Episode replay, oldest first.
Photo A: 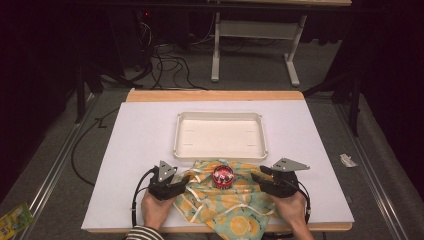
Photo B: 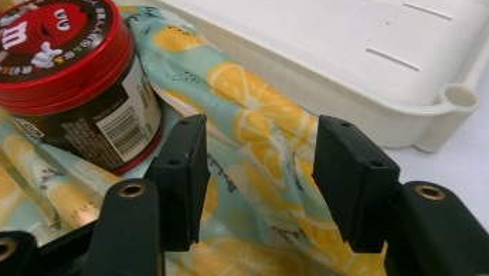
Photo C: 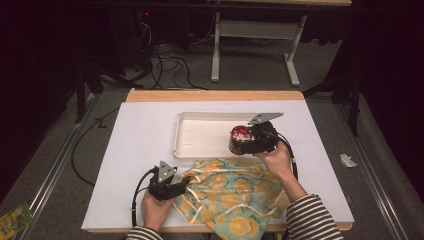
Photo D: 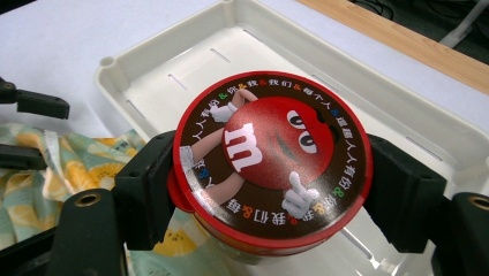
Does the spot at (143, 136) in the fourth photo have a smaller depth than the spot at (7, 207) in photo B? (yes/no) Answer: No
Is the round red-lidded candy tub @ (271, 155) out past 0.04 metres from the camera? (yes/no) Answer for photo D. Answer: Yes
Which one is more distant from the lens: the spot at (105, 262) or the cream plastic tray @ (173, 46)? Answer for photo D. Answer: The cream plastic tray @ (173, 46)
